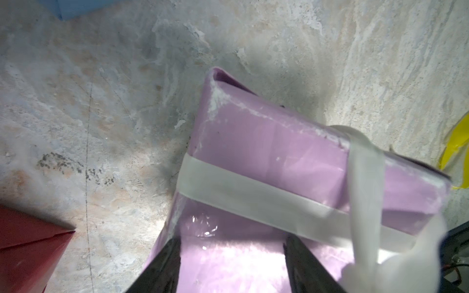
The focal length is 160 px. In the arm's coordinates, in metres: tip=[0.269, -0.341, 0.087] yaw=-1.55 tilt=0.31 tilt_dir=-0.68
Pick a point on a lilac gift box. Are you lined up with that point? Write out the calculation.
Lilac gift box: pixel (266, 151)
Where the gripper would land: (231, 242)
Gap right in the image ≈ 0.018 m
Gap up in the image ≈ 0.050 m
Image right, in the arm's axes = (cos(yaw), sin(yaw)) = (cos(-1.55), sin(-1.55)) = (0.021, -1.000)
Image up, in the arm's axes = (-sin(yaw), cos(yaw)) = (1.000, 0.021)
Move = gap right · image right + gap up · image up = 0.018 · (0.021, -1.000) + 0.050 · (1.000, 0.021) = (0.050, -0.017) m
Target = tip + move = (0.269, -0.341) + (0.050, -0.017) = (0.319, -0.358) m
Length of the move = √(0.050² + (-0.017)²) = 0.053 m
Lined up (within 0.02 m)? 0.053 ≥ 0.02, so no
